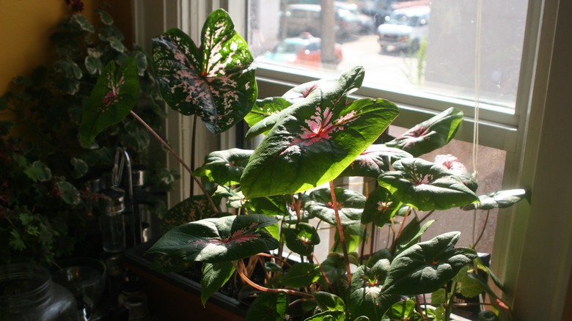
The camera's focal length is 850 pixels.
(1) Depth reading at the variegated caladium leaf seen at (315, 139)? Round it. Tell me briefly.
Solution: That's 99 cm.
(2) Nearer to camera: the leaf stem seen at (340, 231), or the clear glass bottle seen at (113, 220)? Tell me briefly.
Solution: The leaf stem is the nearer one.
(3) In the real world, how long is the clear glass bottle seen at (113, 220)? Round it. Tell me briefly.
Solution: About 11 cm, I think.
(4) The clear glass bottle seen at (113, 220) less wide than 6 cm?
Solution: Yes.
